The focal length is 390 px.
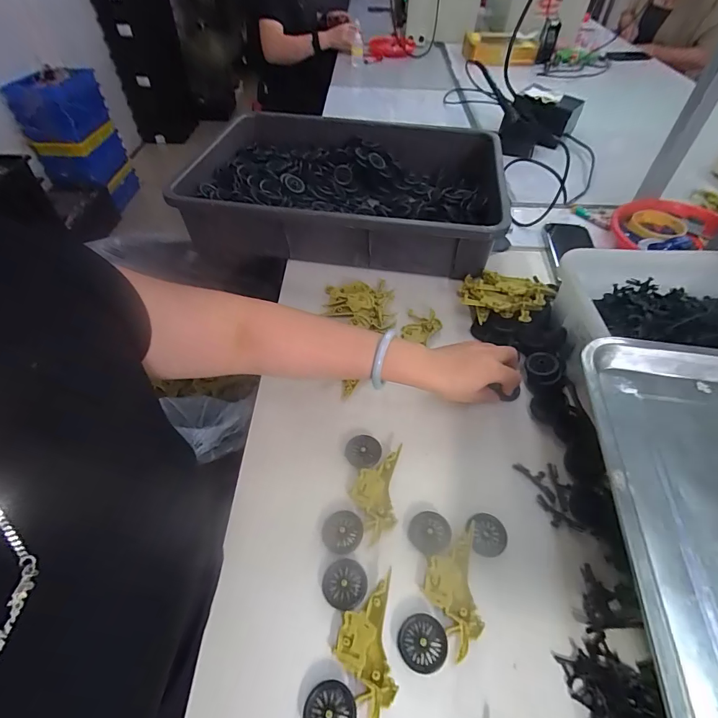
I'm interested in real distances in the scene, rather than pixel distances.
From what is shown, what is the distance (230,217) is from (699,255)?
62.6 centimetres

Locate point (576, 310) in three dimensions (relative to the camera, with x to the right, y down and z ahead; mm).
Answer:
(258, -57, 460)

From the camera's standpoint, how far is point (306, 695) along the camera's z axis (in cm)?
29.2

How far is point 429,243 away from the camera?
0.548 m

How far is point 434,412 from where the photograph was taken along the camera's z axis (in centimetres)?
45.4

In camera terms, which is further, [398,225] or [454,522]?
[398,225]

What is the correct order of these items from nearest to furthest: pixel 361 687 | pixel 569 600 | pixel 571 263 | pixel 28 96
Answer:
1. pixel 361 687
2. pixel 569 600
3. pixel 571 263
4. pixel 28 96

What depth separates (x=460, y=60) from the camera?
145.3 cm

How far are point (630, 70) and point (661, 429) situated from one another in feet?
5.246

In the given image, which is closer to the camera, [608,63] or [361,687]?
[361,687]

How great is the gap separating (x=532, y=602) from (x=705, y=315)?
0.385 m

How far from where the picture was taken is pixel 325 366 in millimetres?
410

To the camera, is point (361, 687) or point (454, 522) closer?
point (361, 687)

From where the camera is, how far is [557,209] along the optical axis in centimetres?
75.5

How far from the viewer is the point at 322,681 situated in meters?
0.296

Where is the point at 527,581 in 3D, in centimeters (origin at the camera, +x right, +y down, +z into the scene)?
(14.9, 19.7, 34.3)

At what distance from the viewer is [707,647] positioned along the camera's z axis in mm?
235

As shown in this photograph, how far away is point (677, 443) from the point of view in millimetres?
322

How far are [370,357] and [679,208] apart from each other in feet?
2.160

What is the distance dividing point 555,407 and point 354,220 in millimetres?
352

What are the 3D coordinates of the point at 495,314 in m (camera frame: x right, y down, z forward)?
(0.180, -0.059, 0.512)

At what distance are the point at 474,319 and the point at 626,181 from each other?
0.768 metres

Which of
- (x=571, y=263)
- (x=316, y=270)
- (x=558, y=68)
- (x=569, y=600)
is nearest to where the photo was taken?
(x=569, y=600)
